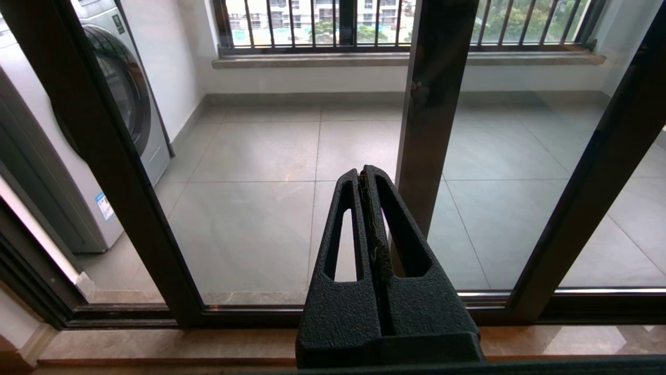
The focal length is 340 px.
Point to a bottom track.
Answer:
(249, 312)

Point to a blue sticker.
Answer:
(104, 205)

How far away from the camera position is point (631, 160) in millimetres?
459
